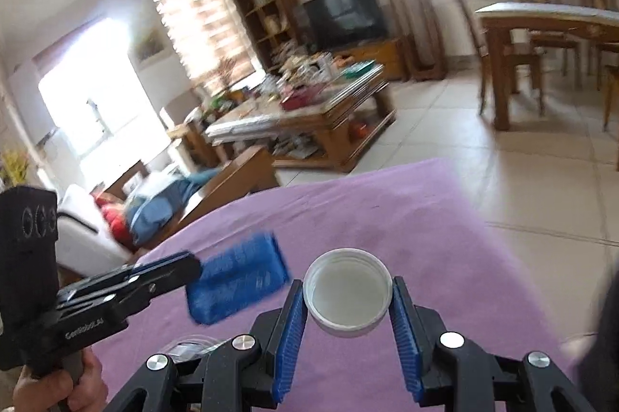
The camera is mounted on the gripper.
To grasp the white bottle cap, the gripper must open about 3.3cm.
